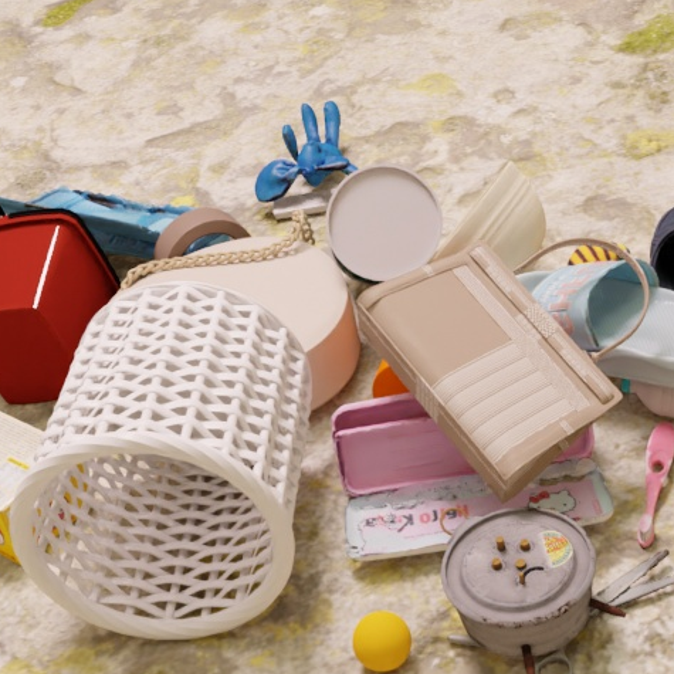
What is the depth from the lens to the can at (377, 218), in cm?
117.1
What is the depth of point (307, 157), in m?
1.357
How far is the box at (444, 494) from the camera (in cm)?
97.8
